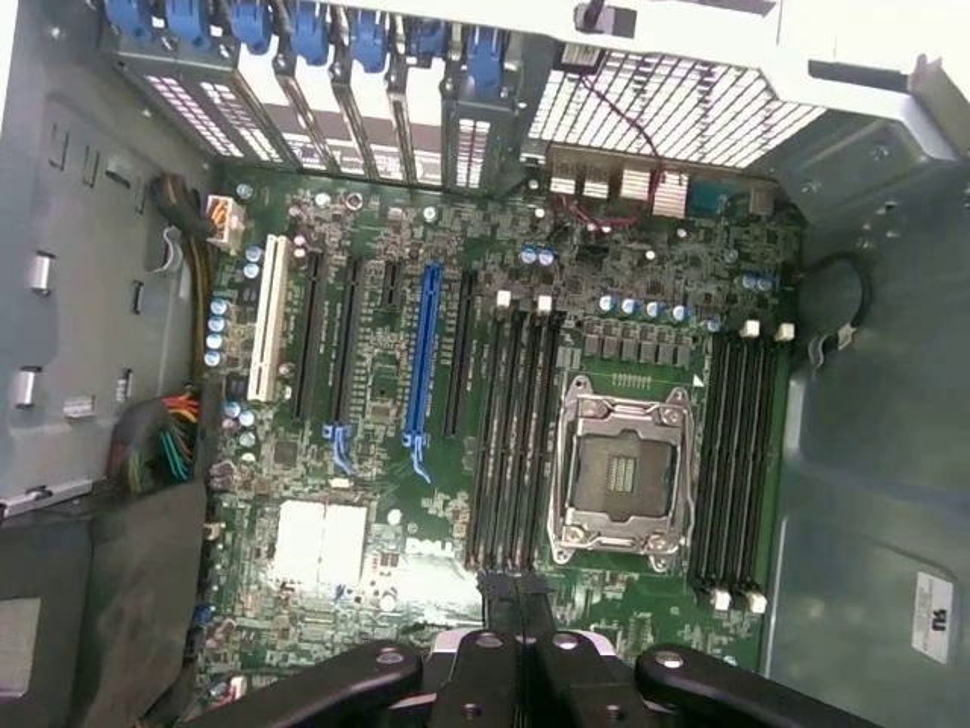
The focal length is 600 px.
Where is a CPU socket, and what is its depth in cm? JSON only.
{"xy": [622, 463], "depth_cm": 32.9}
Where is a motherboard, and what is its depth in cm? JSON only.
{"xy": [476, 385], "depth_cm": 32.6}
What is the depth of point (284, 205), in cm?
32.1
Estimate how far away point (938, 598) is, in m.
0.22
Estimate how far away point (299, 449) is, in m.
0.32
